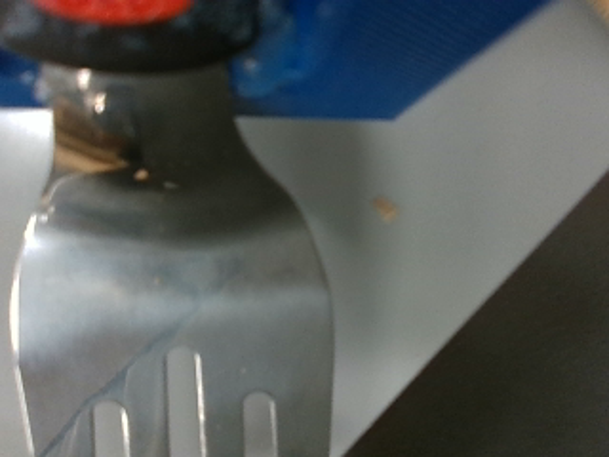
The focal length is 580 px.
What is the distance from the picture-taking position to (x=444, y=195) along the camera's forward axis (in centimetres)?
13.4

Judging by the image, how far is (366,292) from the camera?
5.53 inches

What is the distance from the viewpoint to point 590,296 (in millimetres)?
309

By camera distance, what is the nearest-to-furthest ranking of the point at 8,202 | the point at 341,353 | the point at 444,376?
1. the point at 8,202
2. the point at 341,353
3. the point at 444,376

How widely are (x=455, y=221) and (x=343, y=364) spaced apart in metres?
0.046

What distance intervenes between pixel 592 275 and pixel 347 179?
22.7 centimetres

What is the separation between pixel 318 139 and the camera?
4.90 inches

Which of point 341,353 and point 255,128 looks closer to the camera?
point 255,128

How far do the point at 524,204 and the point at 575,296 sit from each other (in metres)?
0.196

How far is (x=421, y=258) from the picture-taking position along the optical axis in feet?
0.457

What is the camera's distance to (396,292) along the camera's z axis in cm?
14.2

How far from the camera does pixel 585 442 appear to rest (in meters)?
0.334

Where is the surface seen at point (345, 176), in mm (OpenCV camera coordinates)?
(7, -11, 128)

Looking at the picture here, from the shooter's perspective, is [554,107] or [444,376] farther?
[444,376]

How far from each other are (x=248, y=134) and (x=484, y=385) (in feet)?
0.794

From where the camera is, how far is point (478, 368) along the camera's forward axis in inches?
12.24

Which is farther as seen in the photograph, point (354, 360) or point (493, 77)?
point (354, 360)

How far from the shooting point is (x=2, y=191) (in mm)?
119

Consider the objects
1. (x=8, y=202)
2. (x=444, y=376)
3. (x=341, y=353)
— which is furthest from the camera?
(x=444, y=376)

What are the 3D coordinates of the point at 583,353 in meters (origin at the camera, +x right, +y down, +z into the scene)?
(0.145, 0.069, 0.316)

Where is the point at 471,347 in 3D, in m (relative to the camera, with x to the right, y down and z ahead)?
(0.083, 0.064, 0.307)

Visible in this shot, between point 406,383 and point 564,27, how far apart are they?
0.303 feet

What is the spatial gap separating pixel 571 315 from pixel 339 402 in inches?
8.06
